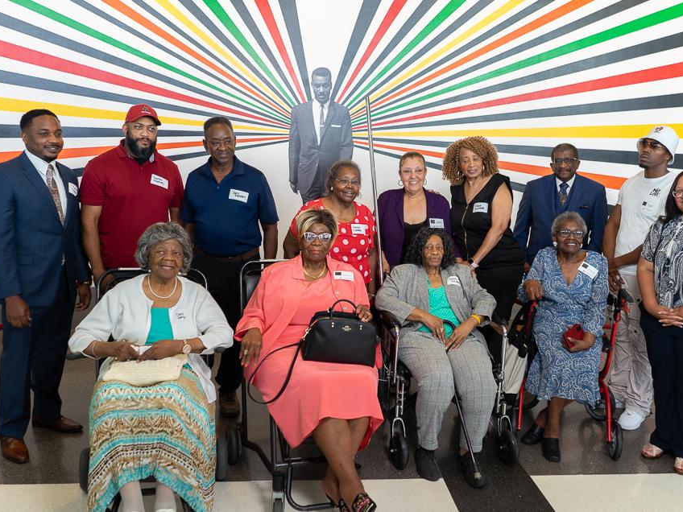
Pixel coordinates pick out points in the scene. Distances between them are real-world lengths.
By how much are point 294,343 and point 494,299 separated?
3.91ft

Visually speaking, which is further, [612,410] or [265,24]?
[265,24]

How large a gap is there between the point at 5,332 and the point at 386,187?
3.22m

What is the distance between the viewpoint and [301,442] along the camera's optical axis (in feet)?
8.36

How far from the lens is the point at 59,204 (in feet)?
10.2

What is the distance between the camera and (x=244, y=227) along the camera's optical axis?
356cm

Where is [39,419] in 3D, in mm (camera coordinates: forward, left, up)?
(3389, 1738, -938)

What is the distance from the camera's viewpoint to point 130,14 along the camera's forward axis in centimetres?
482

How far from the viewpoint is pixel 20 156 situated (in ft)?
9.97

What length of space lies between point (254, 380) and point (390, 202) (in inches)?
60.1

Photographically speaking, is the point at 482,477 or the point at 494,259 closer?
the point at 482,477

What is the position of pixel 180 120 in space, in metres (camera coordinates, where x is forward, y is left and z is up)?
(5.02, 1.38, 1.16)

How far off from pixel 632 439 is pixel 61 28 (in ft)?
16.6

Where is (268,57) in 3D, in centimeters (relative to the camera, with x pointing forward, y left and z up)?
(499, 62, 169)

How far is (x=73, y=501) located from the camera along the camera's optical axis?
2688 millimetres

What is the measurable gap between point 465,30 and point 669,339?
3325 mm

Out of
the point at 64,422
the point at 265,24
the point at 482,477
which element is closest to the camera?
the point at 482,477

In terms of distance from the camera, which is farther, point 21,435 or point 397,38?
point 397,38

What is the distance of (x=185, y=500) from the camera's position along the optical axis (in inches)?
91.3

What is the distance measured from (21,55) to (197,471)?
393 cm

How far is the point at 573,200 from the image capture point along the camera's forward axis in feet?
12.8

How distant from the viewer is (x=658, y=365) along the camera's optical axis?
3057 millimetres

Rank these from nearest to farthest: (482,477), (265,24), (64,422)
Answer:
(482,477), (64,422), (265,24)
